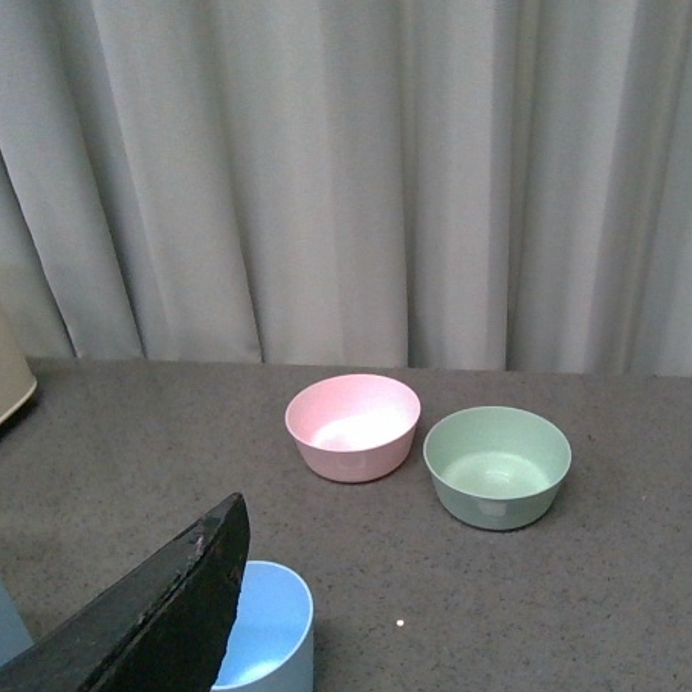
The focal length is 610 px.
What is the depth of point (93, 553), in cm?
46.3
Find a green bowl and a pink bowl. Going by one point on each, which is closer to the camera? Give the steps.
Green bowl: pixel (498, 462), depth ≈ 54.4 cm
Pink bowl: pixel (352, 423), depth ≈ 59.9 cm
Compare the depths: 54.4 < 59.9
Answer: green bowl
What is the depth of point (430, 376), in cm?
68.9
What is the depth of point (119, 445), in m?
0.581
